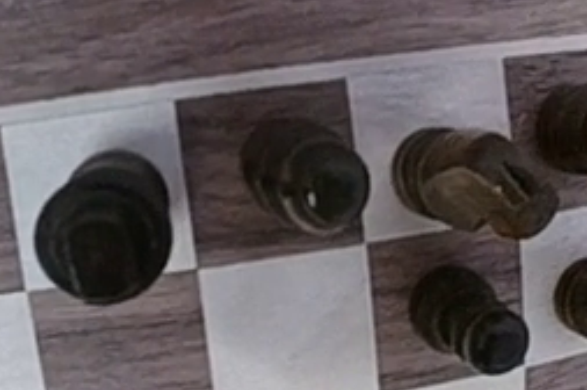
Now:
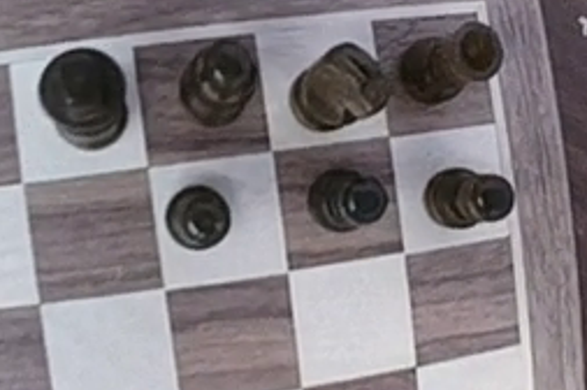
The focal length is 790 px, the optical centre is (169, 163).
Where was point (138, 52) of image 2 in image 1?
[181, 108]
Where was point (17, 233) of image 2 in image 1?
[22, 355]
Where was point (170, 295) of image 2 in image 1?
out of view
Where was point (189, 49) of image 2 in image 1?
[253, 105]
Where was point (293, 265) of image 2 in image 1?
[386, 389]
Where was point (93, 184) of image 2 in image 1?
hidden
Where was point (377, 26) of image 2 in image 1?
[509, 66]
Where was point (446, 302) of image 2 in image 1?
out of view
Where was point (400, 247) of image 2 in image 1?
[520, 358]
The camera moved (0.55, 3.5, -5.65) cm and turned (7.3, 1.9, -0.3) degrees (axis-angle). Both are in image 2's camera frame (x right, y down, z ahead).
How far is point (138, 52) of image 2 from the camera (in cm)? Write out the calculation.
In image 1: (181, 108)
Lens distortion: small
Without the rotation = (181, 108) rotated by (-7.3, -1.9, 0.3) degrees = (155, 209)
Parallax in y = 209 - 52 = 157 px
Pixels from centre = 209 - 163 = 46 px
Depth = (focal length * move down - pixels from centre * move ahead) / parallax = (790 * 3.5 - 46 * (-5.65)) / 157 = (2765 - (-259.9)) / 157 = 3024.9 / 157 = 19.3 cm
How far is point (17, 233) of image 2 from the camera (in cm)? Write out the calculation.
In image 1: (22, 355)
Lens distortion: too large to triangulate
Depth: about 18.9 cm
